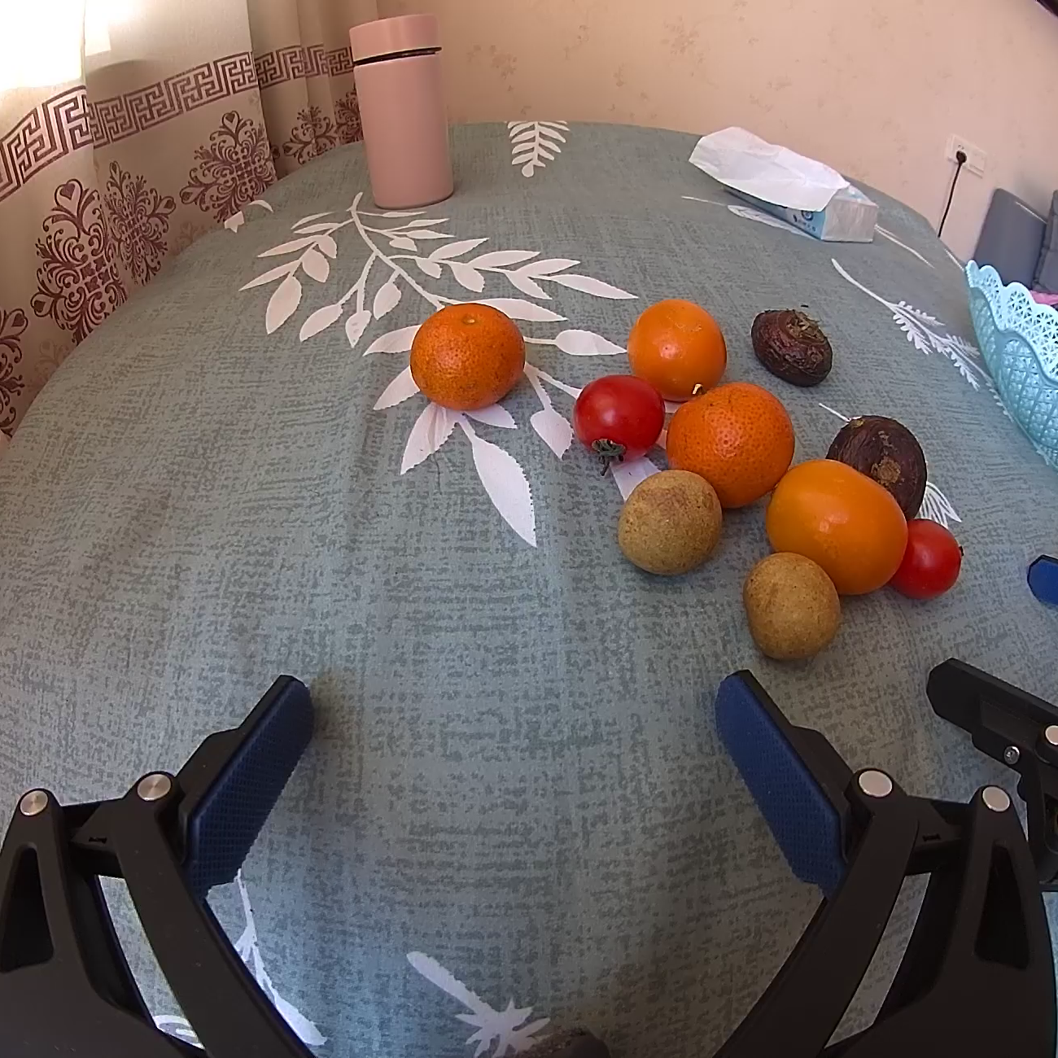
(1) In a mirrored copy of this image, which would be further left, the round orange fruit seen at column 466, row 354 or the dark brown wrinkled fruit seen at column 877, row 446?
Solution: the dark brown wrinkled fruit
(2) A mislabeled point sits on the round orange fruit seen at column 466, row 354 although it was supposed to mark the dark brown wrinkled fruit seen at column 877, row 446. Is the mistake an offset to the left or right?
Solution: left
